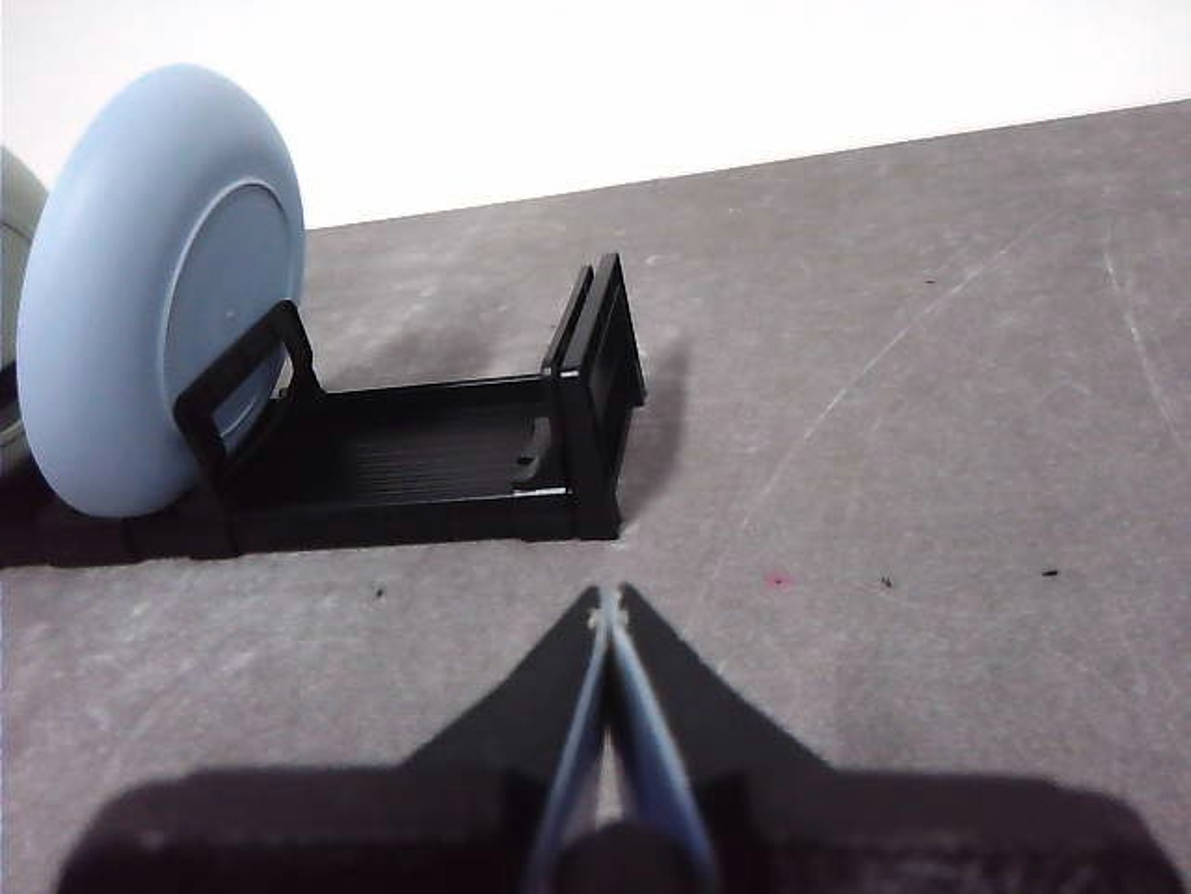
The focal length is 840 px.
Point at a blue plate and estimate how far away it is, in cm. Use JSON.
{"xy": [168, 243], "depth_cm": 30.6}
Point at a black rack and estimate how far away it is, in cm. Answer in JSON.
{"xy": [263, 494], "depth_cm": 39.7}
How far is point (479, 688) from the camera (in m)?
0.288
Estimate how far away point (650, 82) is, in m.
0.722
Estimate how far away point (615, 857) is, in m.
0.210
